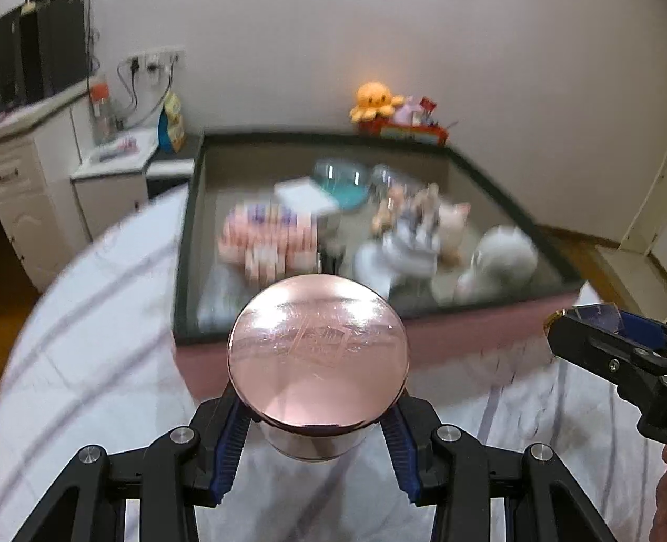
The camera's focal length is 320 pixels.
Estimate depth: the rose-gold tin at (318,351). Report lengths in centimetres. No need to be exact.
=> 9 cm
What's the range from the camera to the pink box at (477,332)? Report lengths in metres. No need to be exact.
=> 0.18 m
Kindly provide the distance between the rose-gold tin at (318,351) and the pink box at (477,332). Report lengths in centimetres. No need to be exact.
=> 13 cm
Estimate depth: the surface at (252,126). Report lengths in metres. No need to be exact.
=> 1.24 m
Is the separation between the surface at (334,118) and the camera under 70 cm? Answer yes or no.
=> no
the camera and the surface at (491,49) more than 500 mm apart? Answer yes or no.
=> yes
